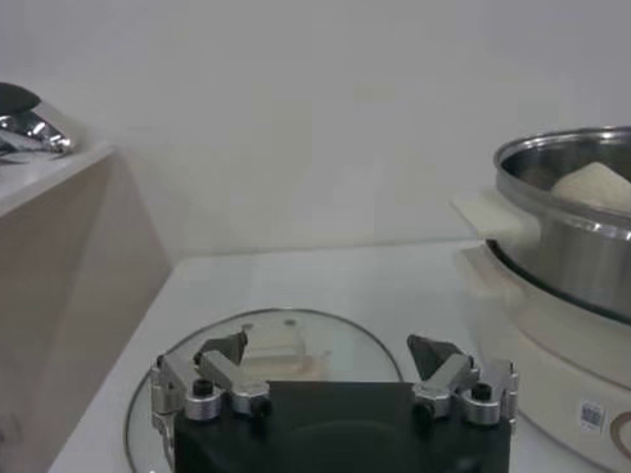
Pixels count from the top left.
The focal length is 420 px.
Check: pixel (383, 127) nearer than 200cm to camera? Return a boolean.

true

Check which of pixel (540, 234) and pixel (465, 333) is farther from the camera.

pixel (465, 333)

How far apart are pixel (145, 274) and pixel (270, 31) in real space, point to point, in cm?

46.3cm

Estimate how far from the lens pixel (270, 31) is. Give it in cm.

59.3cm

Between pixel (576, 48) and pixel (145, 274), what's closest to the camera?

pixel (576, 48)

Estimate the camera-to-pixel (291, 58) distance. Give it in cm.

60.8cm

